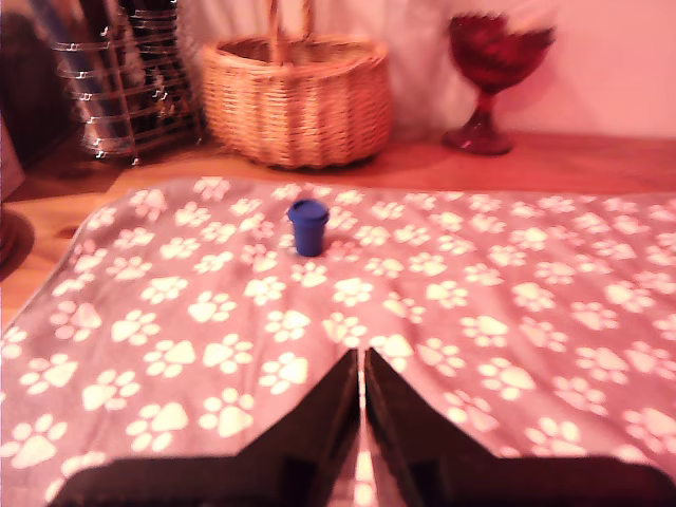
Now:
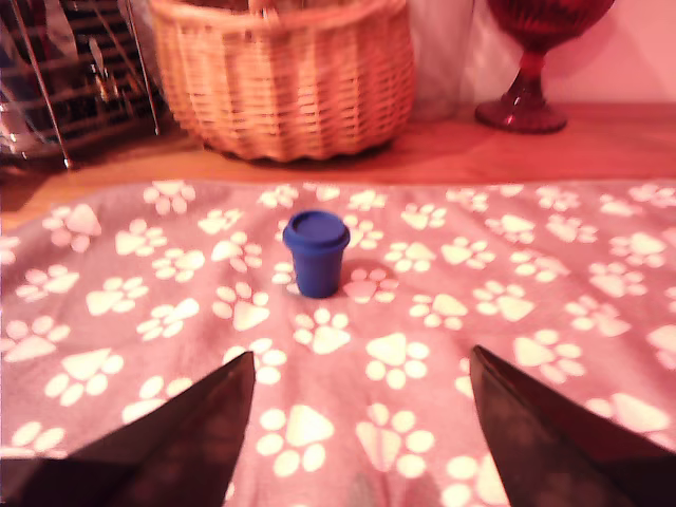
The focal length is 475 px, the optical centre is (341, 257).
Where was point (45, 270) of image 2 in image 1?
[132, 230]
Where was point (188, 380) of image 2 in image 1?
[226, 294]
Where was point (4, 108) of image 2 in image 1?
[95, 121]
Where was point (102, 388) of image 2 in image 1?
[176, 295]
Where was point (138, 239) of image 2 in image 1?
[191, 214]
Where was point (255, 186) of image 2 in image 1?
[270, 183]
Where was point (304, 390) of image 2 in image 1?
[294, 303]
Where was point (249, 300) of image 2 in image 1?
[264, 255]
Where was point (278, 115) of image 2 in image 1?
[289, 135]
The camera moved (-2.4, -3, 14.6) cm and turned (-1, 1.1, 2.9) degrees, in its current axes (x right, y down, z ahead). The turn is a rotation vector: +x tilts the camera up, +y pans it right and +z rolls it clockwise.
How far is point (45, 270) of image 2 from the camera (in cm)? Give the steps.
Same point in image 1: (132, 230)
Lens distortion: small
Without the rotation = (132, 230) rotated by (1, -1.1, -2.9) degrees = (119, 232)
Disparity in x = 119 − 45 = 74 px
Pixels from centre = 119 − 341 = -222 px
Depth = (focal length × move right − pixels from centre × move ahead) ÷ disparity = (475 × (-2.4) − (-222) × 14.6) ÷ 74 = (-1140 − (-3241.2)) ÷ 74 = 2101.2 ÷ 74 = 28.4 cm
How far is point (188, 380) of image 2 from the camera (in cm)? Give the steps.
Same point in image 1: (226, 294)
Lens distortion: small
Without the rotation = (226, 294) rotated by (1, -1.1, -2.9) degrees = (218, 292)
Disparity in y = 292 − 380 = -88 px
Pixels from centre = 292 − 257 = 35 px
Depth = (focal length × move down − pixels from centre × move ahead) ÷ disparity = (475 × (-3) − 35 × 14.6) ÷ (-88) = (-1425 − 511) ÷ (-88) = -1936 ÷ (-88) = 22.0 cm
